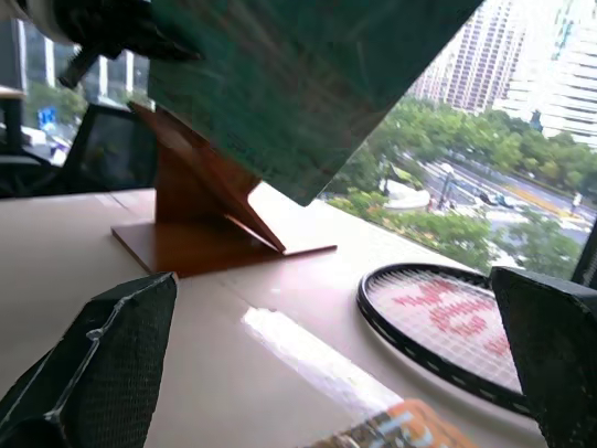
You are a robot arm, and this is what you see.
**Question:** Can you tell how far pixel 322,319 is from the camera?
a. 0.097 m b. 0.996 m c. 0.459 m d. 0.211 m
**Answer:** c. 0.459 m

**Question:** How far is pixel 83,403 from me, looking through this camera?
a. 0.059 m b. 0.118 m c. 0.030 m d. 0.015 m
**Answer:** a. 0.059 m

**Question:** Please tell me the depth of pixel 552,443 as seen from the camera.
a. 0.113 m b. 0.077 m
**Answer:** b. 0.077 m

**Question:** Q: distance between pixel 380,286 and pixel 83,403?
a. 0.480 m b. 0.287 m
**Answer:** a. 0.480 m

**Question:** What's the distance to pixel 369,444 from the camera position?
a. 0.275 m b. 0.405 m c. 0.596 m
**Answer:** a. 0.275 m

**Question:** Could you tell me how far apart pixel 391,330 and pixel 254,53 really are?
a. 0.275 m b. 0.131 m c. 0.062 m d. 0.030 m
**Answer:** a. 0.275 m

